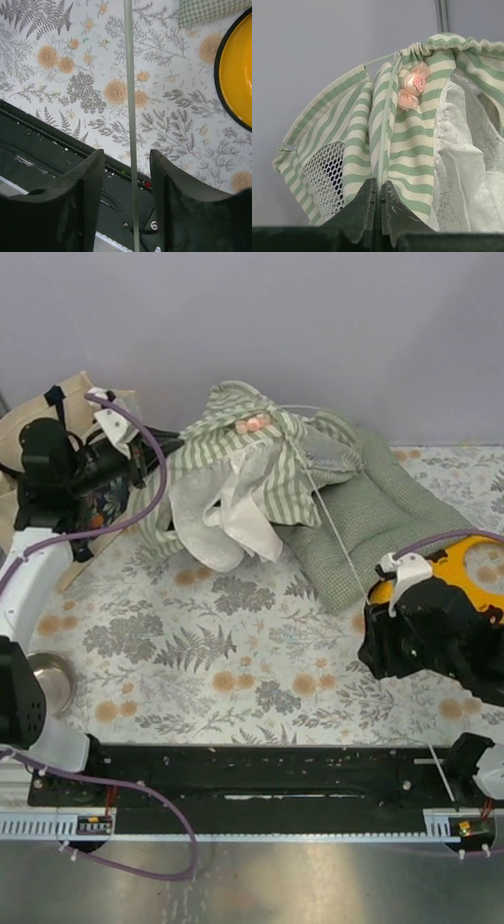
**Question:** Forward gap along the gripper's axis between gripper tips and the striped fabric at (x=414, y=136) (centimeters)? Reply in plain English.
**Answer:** The approach-axis offset between the TCP and the striped fabric at (x=414, y=136) is 5.9 centimeters.

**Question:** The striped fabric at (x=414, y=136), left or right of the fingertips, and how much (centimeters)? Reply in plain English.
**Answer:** Measured left/right from the fingertips, the striped fabric at (x=414, y=136) sits 2.8 centimeters right.

